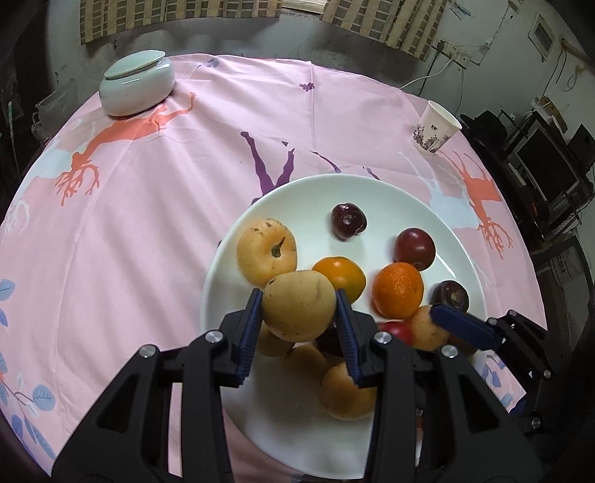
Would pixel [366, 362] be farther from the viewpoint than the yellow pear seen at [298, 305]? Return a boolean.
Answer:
False
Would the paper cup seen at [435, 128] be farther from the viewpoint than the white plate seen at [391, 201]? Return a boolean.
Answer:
True
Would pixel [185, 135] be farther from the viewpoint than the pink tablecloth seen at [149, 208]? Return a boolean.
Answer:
True
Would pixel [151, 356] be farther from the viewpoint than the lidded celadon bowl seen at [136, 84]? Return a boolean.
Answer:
False
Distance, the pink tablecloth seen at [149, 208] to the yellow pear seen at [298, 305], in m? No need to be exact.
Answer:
0.17 meters
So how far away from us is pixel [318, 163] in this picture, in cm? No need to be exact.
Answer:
25 centimeters
